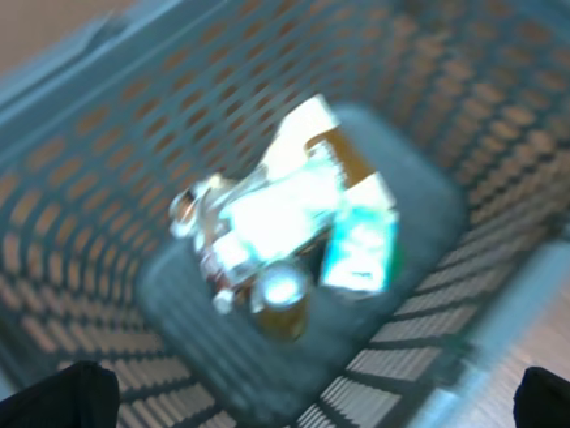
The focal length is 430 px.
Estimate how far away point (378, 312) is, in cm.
45.6
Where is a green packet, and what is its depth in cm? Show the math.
Pixel: (358, 262)
Opposite edges: (354, 292), (364, 206)
Size in pixels = √((364 − 354)² + (292 − 206)²) = 87 px
Real size ≈ 7.5 cm
Depth = focal length × real size / size in pixels = 430 × 7.5 / 87 = 37.1 cm
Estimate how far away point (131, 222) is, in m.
0.39
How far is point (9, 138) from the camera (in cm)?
24.9
